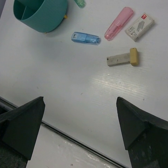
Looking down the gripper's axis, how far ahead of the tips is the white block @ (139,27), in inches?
approximately 7.6 in
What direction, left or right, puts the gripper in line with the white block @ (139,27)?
right
